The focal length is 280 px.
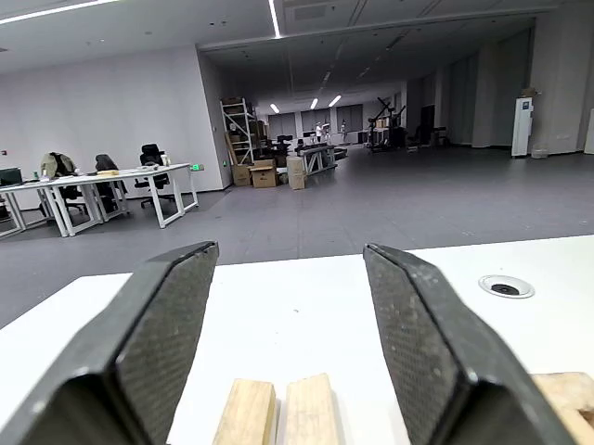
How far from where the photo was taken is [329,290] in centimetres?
39.8

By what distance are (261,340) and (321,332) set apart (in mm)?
69

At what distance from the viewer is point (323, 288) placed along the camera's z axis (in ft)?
1.329

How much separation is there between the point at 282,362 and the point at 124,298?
0.822ft

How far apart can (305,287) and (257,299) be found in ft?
0.237

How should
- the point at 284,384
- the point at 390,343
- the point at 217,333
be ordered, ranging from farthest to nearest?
the point at 217,333 → the point at 284,384 → the point at 390,343

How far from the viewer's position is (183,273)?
0.245 feet

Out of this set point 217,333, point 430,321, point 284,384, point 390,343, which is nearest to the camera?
point 430,321

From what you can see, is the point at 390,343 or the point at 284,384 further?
the point at 284,384

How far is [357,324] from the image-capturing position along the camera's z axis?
1.068 feet

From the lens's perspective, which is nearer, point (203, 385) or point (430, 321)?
point (430, 321)

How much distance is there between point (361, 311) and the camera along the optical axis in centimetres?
34.7

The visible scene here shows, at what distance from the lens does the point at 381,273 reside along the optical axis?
0.275 feet

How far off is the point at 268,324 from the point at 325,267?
0.159 metres

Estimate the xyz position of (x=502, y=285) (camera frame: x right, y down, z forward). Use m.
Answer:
(0.270, 0.063, 0.370)

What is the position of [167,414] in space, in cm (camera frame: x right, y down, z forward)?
(-2.9, 4.0, 6.3)

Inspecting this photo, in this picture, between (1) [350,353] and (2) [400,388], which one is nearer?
(2) [400,388]

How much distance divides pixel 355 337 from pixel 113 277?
455mm

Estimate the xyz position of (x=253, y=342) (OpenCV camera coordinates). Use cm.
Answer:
(-4.9, 11.9, 31.6)

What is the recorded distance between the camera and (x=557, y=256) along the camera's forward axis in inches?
16.60

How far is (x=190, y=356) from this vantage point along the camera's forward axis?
77mm

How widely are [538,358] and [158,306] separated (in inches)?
13.08

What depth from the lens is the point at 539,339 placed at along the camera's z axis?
10.89 inches
